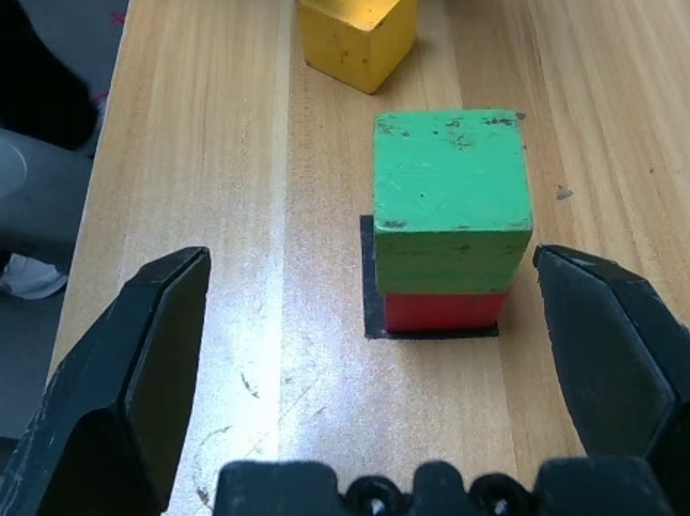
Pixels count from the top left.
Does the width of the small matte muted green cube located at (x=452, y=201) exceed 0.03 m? yes
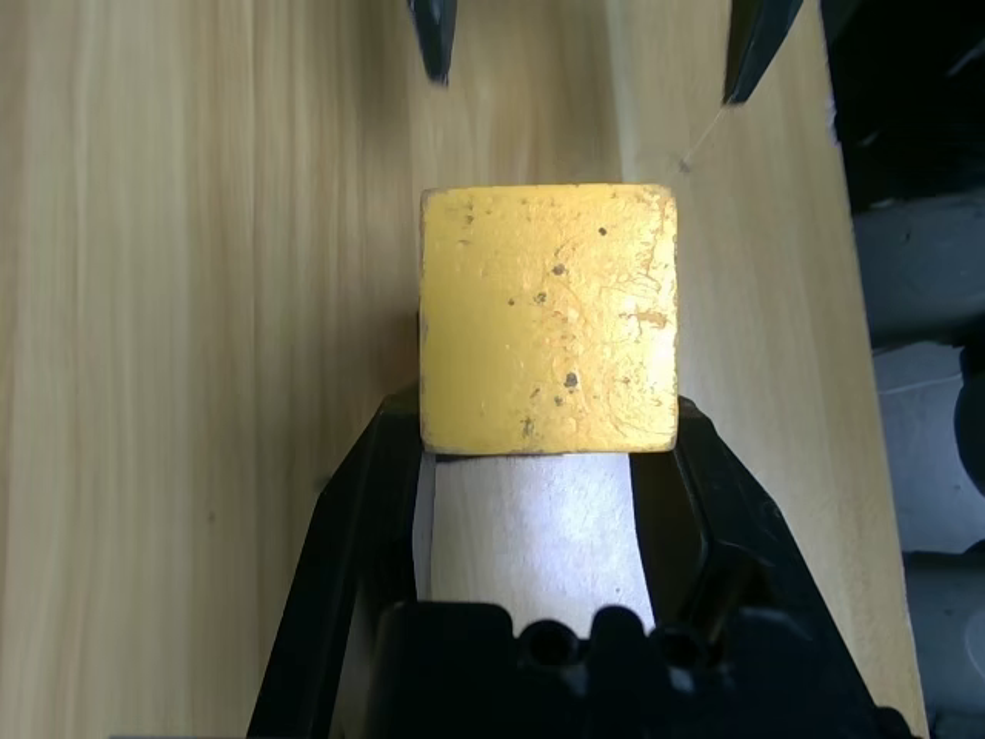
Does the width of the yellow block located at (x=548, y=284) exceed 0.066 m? no
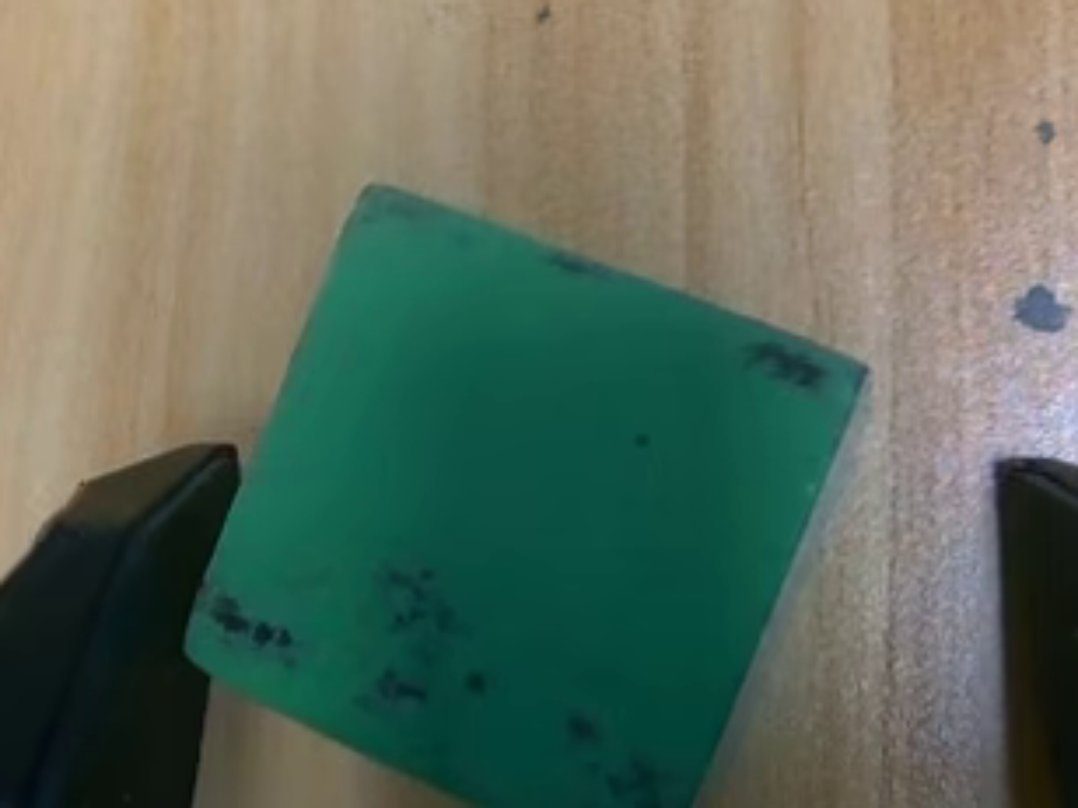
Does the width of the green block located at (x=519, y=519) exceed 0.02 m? yes
